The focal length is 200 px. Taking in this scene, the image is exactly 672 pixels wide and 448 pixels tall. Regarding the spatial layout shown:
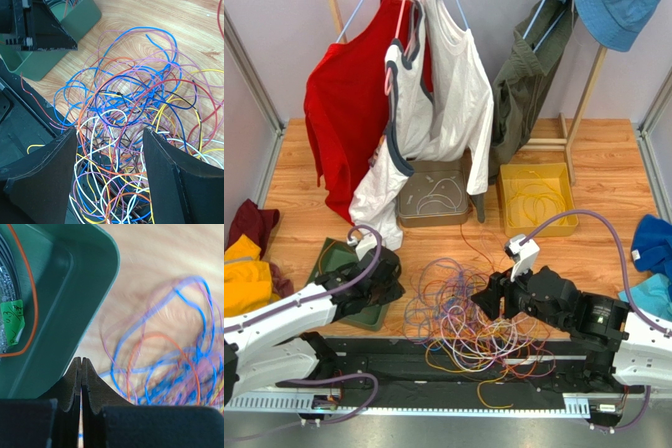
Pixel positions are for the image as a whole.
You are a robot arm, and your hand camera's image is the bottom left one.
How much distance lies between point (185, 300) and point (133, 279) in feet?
0.225

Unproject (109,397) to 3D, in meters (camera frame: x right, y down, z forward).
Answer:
(-0.001, 0.024, 0.077)

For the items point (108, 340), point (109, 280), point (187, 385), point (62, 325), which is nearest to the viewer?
point (109, 280)

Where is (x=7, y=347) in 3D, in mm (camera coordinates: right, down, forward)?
(-76, 8, 139)

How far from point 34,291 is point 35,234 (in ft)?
0.122

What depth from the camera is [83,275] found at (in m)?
0.137

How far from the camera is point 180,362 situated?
243mm

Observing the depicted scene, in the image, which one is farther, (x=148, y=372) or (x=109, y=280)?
(x=148, y=372)

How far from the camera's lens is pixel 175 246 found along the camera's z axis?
186 millimetres

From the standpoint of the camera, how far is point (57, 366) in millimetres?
130

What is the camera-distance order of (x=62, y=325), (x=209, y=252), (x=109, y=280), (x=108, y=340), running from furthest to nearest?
(x=209, y=252) > (x=108, y=340) > (x=62, y=325) > (x=109, y=280)

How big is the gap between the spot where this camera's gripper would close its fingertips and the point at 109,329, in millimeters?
47

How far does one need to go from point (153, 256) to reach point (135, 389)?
0.133 m

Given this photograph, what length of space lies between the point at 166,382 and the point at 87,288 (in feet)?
0.531

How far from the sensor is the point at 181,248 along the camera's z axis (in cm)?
19.0

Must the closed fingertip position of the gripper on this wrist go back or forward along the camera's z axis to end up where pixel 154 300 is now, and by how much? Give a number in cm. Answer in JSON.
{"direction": "forward", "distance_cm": 4.7}

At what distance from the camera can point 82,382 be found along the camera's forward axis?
96 mm

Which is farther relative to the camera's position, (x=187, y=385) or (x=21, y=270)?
(x=187, y=385)

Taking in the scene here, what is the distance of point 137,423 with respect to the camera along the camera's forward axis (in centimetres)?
3.1

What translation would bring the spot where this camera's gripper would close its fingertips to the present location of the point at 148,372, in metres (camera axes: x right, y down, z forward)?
(0.060, 0.018, 0.076)

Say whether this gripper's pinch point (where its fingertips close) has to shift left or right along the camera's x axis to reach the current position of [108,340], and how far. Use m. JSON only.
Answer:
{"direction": "right", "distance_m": 0.019}

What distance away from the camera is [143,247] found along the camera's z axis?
0.558ft

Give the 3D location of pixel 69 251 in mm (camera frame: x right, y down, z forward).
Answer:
(-30, -59, 139)

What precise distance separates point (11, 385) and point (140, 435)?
0.150 metres

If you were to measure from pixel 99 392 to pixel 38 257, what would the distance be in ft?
0.334

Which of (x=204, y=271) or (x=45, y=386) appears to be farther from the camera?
(x=204, y=271)

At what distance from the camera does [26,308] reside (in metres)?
0.139
